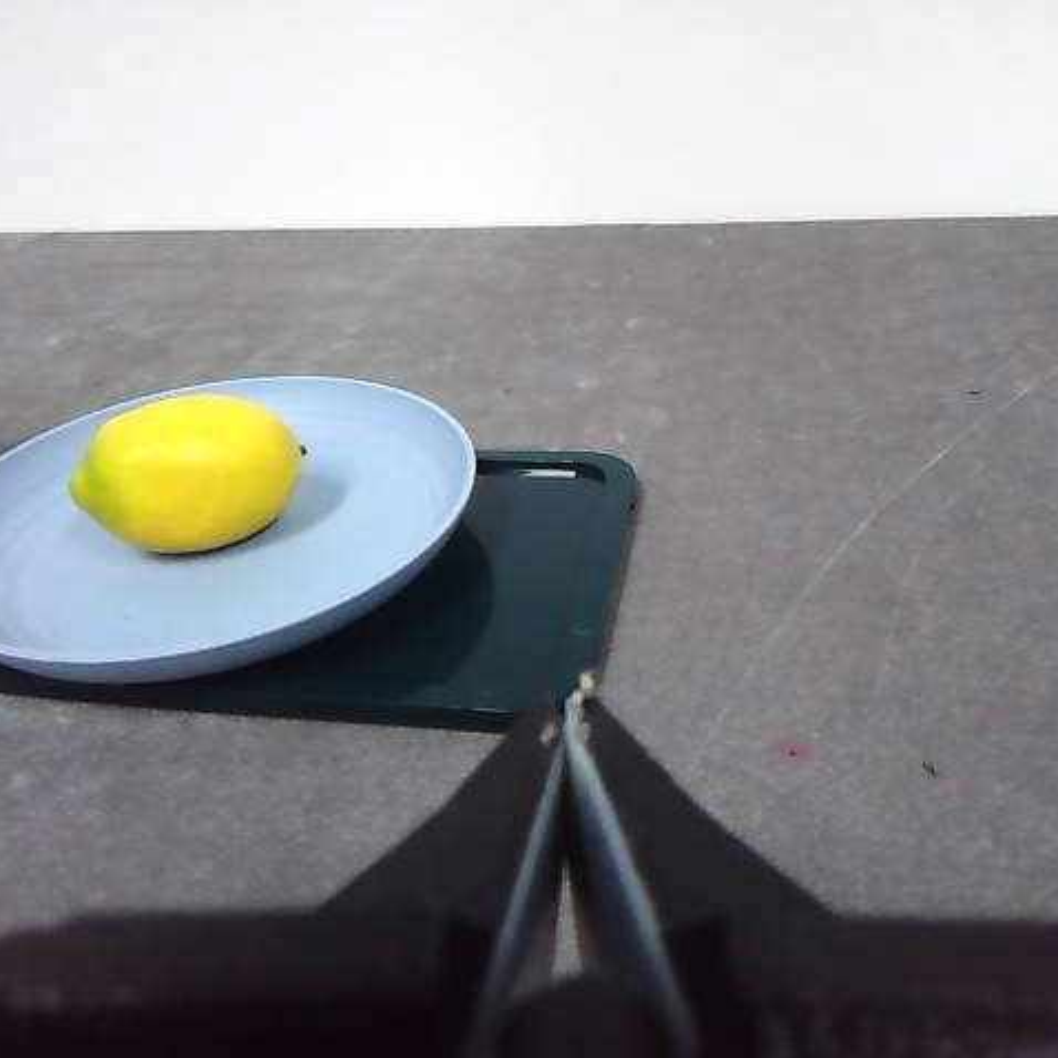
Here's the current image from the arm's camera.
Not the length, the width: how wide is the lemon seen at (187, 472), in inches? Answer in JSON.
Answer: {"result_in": 2.1}
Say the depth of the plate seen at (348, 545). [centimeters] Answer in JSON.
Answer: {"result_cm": 37.3}
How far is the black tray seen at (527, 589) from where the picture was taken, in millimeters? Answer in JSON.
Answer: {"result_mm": 352}
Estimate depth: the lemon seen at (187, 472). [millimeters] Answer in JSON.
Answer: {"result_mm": 340}
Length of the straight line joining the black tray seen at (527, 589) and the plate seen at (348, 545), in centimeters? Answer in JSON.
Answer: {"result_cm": 7.3}
